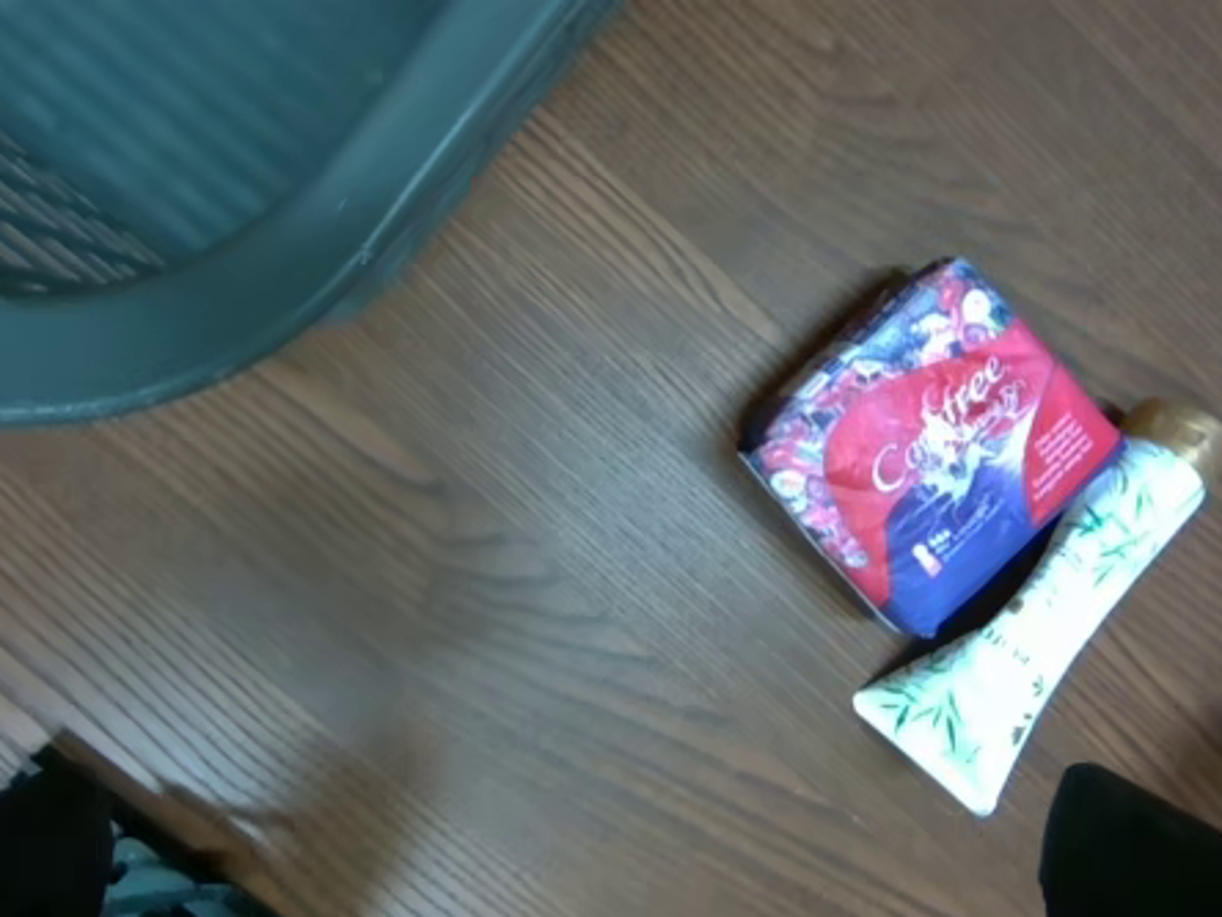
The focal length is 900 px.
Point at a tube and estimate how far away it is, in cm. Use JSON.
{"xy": [959, 703], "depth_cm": 40.2}
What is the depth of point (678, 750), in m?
0.432
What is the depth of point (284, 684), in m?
0.409
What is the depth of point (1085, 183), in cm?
44.5
